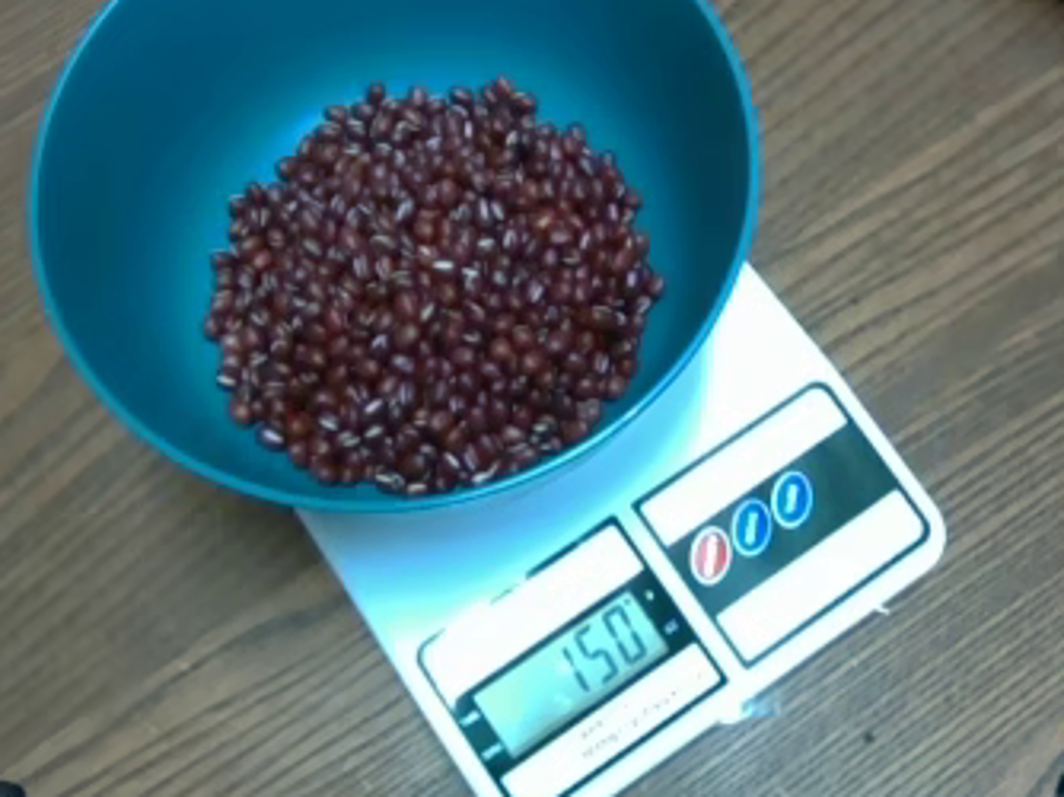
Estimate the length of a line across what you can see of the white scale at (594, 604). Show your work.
Real size ≈ 15.3 cm
Edges: (410, 689), (855, 397)
Size in the image = √((855 - 410)² + (689 - 397)²) = 532 px
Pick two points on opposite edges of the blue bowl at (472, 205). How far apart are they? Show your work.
Real size ≈ 16.6 cm
Edges: (30, 205), (753, 205)
Size in the image = 753 - 30 = 723 px
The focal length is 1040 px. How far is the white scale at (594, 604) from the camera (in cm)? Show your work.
Depth = focal length · real size / size in the image = 1040 · 15.3 / 532 = 29.9 cm
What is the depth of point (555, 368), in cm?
27.0
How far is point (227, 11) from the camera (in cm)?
27.4
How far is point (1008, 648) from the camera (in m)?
0.301
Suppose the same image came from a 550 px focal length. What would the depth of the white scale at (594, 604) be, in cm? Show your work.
Depth = focal length · real size / size in the image = 550 · 15.3 / 532 = 15.8 cm
